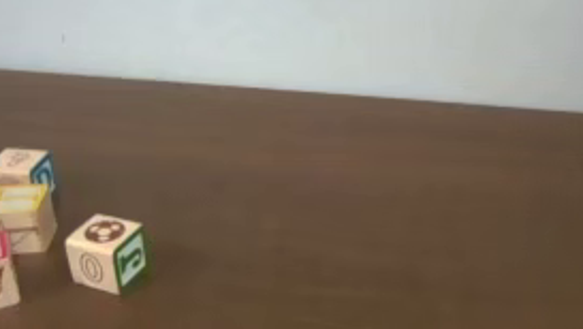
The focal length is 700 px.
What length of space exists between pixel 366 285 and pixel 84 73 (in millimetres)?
417

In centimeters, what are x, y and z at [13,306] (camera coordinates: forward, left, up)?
(38.8, 14.8, -7.6)

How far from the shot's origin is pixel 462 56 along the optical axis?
1.997 feet

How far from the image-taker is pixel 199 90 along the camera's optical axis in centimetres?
65.7

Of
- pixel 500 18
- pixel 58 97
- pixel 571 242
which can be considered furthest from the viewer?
pixel 58 97

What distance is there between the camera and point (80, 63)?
694mm

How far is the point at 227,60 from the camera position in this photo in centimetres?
65.9

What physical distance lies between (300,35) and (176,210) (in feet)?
0.77

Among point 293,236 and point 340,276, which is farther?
point 293,236

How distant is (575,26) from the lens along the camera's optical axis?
1.883 feet

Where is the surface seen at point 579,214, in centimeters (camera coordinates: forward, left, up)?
(46.1, -19.9, -3.5)

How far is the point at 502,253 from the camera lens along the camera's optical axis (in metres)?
0.42

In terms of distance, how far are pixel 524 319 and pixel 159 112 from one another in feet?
1.20

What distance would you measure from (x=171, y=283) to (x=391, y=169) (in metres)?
0.20

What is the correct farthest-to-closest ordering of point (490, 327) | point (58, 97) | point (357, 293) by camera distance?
point (58, 97) → point (357, 293) → point (490, 327)

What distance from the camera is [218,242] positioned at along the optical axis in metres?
0.44

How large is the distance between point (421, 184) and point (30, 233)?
0.855ft

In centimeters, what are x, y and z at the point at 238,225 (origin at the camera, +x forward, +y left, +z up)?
(45.4, 3.3, -3.9)

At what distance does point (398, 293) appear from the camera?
39.2cm

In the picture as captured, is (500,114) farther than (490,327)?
Yes

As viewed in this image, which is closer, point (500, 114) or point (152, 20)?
point (500, 114)

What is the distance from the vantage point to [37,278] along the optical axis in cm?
41.1

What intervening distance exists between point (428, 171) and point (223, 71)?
244 millimetres
